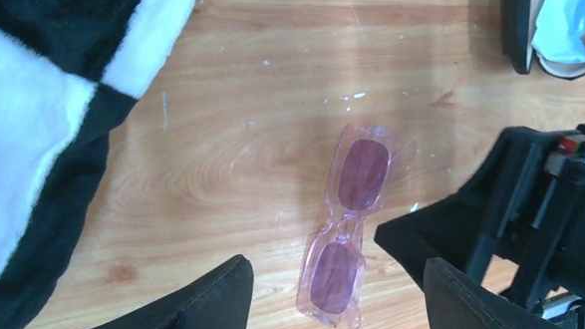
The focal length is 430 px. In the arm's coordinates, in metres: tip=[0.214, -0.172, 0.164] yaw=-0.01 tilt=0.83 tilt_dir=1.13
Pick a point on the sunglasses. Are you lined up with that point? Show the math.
Sunglasses: pixel (345, 225)
Where the gripper would land if lowered vertically: (244, 206)
Offset right in the image ≈ 0.075 m
Offset up in the image ≈ -0.018 m
Image right, in the arm's axes = (cos(yaw), sin(yaw)) = (cos(-0.01), sin(-0.01)) = (1.000, -0.010)
Image up, in the arm's axes = (-sin(yaw), cos(yaw)) = (0.010, 1.000)
Move = offset right · image right + offset up · image up = 0.075 · (1.000, -0.010) + (-0.018) · (0.010, 1.000) = (0.075, -0.019) m
Goal = tip + move = (0.214, -0.172) + (0.075, -0.019) = (0.289, -0.191) m
Distance to move = √(0.075² + (-0.019)²) = 0.077 m
Lined up (within 0.02 m)? 0.077 ≥ 0.02, so no
